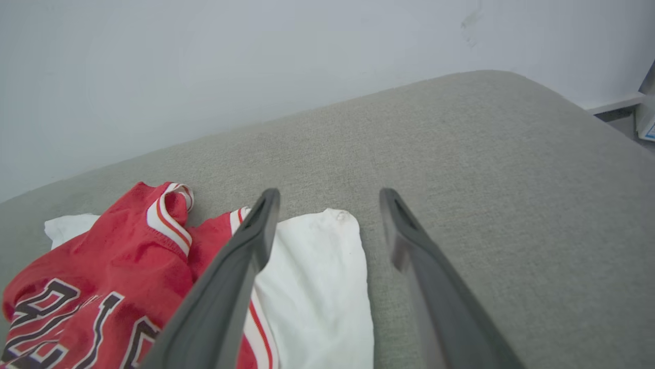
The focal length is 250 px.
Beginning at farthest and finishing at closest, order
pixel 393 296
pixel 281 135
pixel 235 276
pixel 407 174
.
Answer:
pixel 281 135 → pixel 407 174 → pixel 393 296 → pixel 235 276

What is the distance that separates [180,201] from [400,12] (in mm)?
506

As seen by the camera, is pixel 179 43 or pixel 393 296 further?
pixel 179 43

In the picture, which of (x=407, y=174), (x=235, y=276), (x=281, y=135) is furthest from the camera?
(x=281, y=135)

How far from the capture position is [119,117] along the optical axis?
1.860ft

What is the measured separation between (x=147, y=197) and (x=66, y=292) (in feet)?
0.386

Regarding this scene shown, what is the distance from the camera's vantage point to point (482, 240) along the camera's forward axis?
7.39 inches

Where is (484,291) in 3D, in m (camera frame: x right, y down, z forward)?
(0.104, 0.071, 0.165)

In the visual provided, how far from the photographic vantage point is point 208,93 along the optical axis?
1.800 feet

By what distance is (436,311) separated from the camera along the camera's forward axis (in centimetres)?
6.4

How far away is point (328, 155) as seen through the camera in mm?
294

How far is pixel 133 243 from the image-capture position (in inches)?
7.68

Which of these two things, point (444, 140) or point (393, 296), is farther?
point (444, 140)

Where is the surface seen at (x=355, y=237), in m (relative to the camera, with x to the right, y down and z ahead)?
(0.022, 0.042, 0.201)

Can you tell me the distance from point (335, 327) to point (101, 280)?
203 mm

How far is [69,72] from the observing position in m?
0.490

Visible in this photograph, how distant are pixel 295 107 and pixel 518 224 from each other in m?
0.501

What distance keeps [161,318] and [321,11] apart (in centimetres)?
52.2

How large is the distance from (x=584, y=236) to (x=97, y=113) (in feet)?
2.737

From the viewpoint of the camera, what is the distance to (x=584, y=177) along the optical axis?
0.206m

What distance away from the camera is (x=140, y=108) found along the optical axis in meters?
0.556

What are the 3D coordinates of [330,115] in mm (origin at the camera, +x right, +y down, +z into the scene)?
(5, -104, 377)

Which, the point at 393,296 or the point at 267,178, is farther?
the point at 267,178
